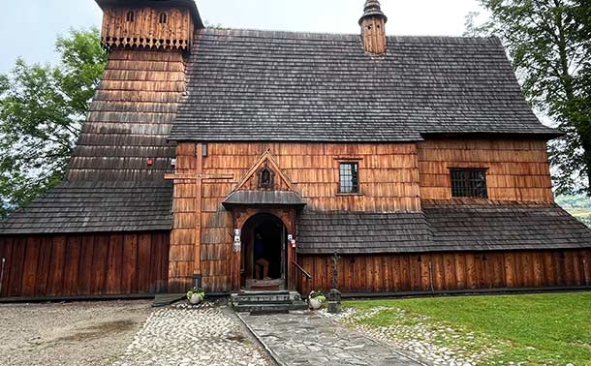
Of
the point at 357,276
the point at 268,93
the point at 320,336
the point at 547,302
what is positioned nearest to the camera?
the point at 320,336

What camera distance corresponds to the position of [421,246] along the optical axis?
13.7m

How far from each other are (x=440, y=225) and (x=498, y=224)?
7.24ft

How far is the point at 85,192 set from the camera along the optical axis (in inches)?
592

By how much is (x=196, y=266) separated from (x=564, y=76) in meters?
20.3

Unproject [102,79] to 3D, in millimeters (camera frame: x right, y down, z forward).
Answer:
(-7754, -4211, 16635)

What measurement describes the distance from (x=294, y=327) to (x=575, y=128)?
687 inches

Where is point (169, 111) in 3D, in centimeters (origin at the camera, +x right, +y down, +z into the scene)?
(-497, -287, 1628)

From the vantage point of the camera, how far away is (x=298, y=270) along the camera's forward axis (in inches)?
540

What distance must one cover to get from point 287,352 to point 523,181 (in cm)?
1272

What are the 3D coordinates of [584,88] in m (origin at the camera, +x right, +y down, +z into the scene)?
(14.07, -4.59, 18.57)

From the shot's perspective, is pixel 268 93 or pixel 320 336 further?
pixel 268 93

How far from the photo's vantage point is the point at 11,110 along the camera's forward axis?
78.2 feet

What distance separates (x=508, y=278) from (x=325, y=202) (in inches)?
271

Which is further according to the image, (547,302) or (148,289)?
(148,289)

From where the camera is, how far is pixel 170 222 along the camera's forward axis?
1429cm

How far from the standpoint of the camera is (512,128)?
50.9ft

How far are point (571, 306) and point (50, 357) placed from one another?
40.0ft

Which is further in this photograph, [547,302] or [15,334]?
[547,302]

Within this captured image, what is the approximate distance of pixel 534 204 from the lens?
15.5 m

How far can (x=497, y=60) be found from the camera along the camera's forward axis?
719 inches

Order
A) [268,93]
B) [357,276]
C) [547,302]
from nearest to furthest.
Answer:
1. [547,302]
2. [357,276]
3. [268,93]

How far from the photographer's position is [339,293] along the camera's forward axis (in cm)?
1260
